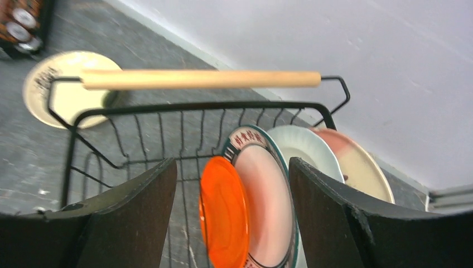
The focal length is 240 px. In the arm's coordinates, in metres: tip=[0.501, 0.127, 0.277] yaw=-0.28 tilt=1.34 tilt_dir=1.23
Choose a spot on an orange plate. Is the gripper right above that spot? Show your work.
Orange plate: at (225, 216)
Where the gripper would land: (196, 214)
Gap right in the picture ≈ 0.031 m
Gap up in the picture ≈ -0.011 m
Picture right, in the arm's axes = (cos(yaw), sin(yaw)) = (cos(-0.28), sin(-0.28)) = (0.961, -0.276)
Picture up, in the arm's axes = (-sin(yaw), cos(yaw)) = (0.276, 0.961)
Move = gap right * picture right + gap up * picture up = 0.031 * (0.961, -0.276) + (-0.011) * (0.276, 0.961) = (0.027, -0.019) m
Target = tip + move = (0.501, 0.127) + (0.027, -0.019) = (0.528, 0.108) m
Distance to move = sqrt(0.027^2 + (-0.019)^2) = 0.033 m
Lined up (within 0.02 m)? 0.033 >= 0.02, so no
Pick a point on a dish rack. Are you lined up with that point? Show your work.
Dish rack: at (183, 130)
Where the gripper would land: (196, 214)
Gap right in the picture ≈ -0.033 m
Gap up in the picture ≈ 0.143 m
Picture right, in the arm's axes = (cos(yaw), sin(yaw)) = (cos(-0.28), sin(-0.28)) = (0.961, -0.276)
Picture up, in the arm's axes = (-sin(yaw), cos(yaw)) = (0.276, 0.961)
Move = gap right * picture right + gap up * picture up = -0.033 * (0.961, -0.276) + 0.143 * (0.276, 0.961) = (0.008, 0.147) m
Target = tip + move = (0.501, 0.127) + (0.008, 0.147) = (0.509, 0.274) m
Distance to move = sqrt(0.008^2 + 0.147^2) = 0.147 m
Lined up (within 0.02 m)? 0.147 >= 0.02, so no
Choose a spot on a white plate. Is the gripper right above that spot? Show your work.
White plate: at (251, 153)
Where the gripper would land: (196, 214)
Gap right in the picture ≈ 0.056 m
Gap up in the picture ≈ 0.063 m
Picture right, in the arm's axes = (cos(yaw), sin(yaw)) = (cos(-0.28), sin(-0.28)) = (0.961, -0.276)
Picture up, in the arm's axes = (-sin(yaw), cos(yaw)) = (0.276, 0.961)
Move = gap right * picture right + gap up * picture up = 0.056 * (0.961, -0.276) + 0.063 * (0.276, 0.961) = (0.071, 0.045) m
Target = tip + move = (0.501, 0.127) + (0.071, 0.045) = (0.572, 0.172) m
Distance to move = sqrt(0.071^2 + 0.045^2) = 0.084 m
Lined up (within 0.02 m)? 0.084 >= 0.02, so no
